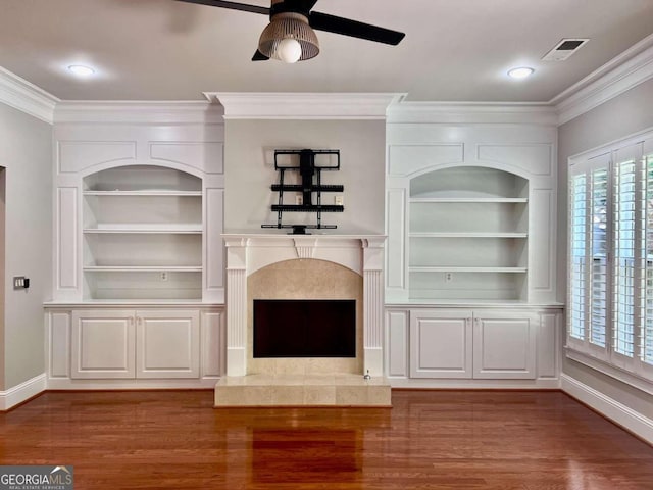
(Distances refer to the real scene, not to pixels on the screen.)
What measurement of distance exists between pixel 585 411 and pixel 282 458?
8.95ft

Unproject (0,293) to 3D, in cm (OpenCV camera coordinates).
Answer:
(-283, 42, 396)

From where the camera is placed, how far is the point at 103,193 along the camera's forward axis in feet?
15.2

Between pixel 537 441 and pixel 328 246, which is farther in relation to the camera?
pixel 328 246

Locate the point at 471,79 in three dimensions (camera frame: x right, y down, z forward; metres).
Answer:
(1.23, -1.41, 3.86)

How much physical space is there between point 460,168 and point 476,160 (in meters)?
0.37

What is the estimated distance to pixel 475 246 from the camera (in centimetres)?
496

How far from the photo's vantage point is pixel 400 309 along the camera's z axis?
457 centimetres

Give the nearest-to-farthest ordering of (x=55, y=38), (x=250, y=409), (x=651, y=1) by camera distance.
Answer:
(x=651, y=1)
(x=55, y=38)
(x=250, y=409)

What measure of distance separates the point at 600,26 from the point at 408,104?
1.88 meters

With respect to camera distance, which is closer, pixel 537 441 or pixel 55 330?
pixel 537 441

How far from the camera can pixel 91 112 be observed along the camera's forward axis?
15.1 ft

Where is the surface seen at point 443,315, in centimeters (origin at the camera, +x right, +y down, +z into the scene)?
(117, 71, 455)

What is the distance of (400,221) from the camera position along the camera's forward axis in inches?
183

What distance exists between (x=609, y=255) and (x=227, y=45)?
11.2 feet

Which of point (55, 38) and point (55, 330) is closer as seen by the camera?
point (55, 38)

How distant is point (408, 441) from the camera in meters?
3.35

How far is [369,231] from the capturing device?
4422 mm

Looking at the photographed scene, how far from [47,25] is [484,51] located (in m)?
2.96

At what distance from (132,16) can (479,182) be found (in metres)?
3.69

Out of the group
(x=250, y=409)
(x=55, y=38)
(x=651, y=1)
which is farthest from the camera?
(x=250, y=409)

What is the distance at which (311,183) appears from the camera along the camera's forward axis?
4348 millimetres

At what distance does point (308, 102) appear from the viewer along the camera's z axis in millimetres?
4352
